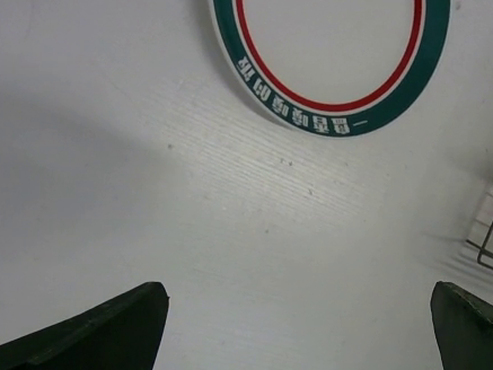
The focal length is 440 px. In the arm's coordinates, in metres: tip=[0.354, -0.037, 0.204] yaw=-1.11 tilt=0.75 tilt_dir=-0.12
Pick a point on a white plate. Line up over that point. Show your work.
White plate: pixel (334, 47)
Spot straight below the gripper: (182, 199)
Error right in the image ~ 0.120 m
Error up in the image ~ 0.108 m
Image right, in the arm's axes = (cos(yaw), sin(yaw)) = (cos(-1.11), sin(-1.11)) = (0.445, -0.896)
Image up, in the arm's axes = (-sin(yaw), cos(yaw)) = (0.896, 0.445)
Move = error right * image right + error up * image up = 0.120 * (0.445, -0.896) + 0.108 * (0.896, 0.445) = (0.150, -0.059) m
Goal = tip + move = (0.354, -0.037) + (0.150, -0.059) = (0.504, -0.096) m
Distance to move = sqrt(0.150**2 + (-0.059)**2) = 0.161 m
Lined up before the move (within 0.02 m)? 0.161 >= 0.02, so no
